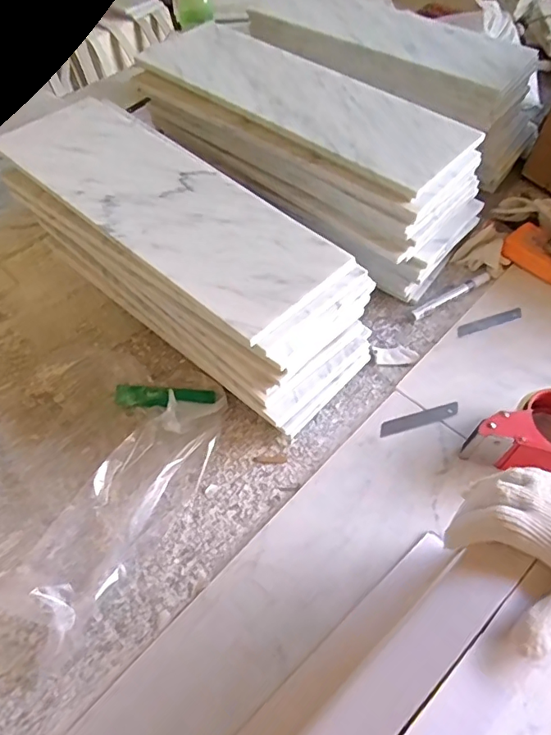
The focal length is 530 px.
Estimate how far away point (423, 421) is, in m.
0.600
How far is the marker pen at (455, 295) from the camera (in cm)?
71.8
